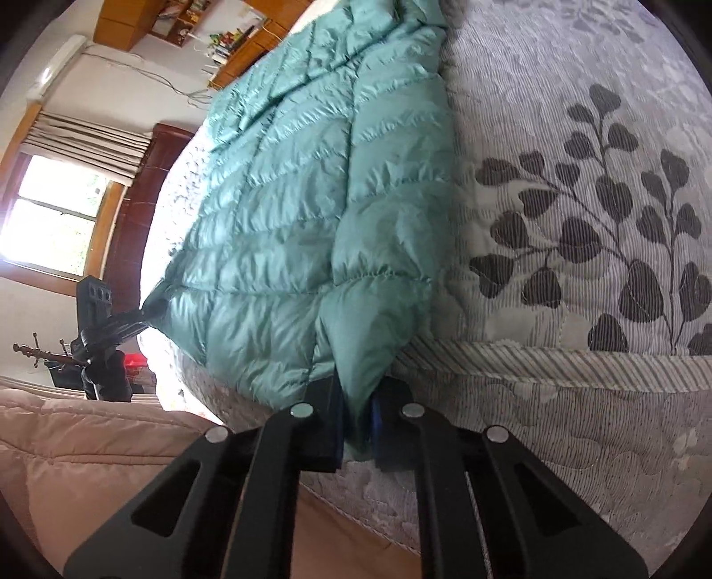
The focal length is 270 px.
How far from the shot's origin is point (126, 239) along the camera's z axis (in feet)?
5.731

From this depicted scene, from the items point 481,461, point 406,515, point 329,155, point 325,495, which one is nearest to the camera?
point 481,461

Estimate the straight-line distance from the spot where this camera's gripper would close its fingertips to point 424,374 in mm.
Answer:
36

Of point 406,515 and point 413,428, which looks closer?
point 413,428

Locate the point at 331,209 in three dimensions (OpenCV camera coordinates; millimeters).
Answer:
(-17, -60, 185)

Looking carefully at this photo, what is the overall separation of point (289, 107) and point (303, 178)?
14.9cm

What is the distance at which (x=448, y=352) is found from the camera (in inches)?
5.19

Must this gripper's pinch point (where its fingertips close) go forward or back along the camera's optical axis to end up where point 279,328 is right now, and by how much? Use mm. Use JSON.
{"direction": "forward", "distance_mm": 49}

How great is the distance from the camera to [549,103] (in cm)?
11.1

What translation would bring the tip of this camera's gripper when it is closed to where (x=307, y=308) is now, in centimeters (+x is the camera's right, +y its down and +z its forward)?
(-3.2, -2.8, 4.1)

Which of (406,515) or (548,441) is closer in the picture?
(548,441)

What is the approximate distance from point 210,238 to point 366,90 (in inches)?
9.82

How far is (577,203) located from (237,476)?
0.186m

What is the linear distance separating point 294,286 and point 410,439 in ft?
0.441

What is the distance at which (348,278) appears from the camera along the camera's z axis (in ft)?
0.437

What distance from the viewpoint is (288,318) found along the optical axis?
0.176 metres

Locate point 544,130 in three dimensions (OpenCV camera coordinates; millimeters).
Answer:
(114, -100, 114)

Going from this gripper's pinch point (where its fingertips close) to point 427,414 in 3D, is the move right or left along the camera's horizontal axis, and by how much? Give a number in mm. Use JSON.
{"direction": "right", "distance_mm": 21}

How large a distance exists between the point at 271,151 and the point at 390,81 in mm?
147

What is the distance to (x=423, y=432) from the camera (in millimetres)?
70

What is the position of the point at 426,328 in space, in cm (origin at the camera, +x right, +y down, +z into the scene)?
(3.7, 1.7, 13.8)

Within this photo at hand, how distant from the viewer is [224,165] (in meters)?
0.356

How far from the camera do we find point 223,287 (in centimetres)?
24.7

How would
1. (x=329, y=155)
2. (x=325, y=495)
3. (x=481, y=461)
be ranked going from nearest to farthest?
(x=481, y=461) < (x=325, y=495) < (x=329, y=155)

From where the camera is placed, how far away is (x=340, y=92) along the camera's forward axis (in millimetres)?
213

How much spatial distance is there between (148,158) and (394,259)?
9.169 ft

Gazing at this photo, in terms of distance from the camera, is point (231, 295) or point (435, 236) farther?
point (231, 295)
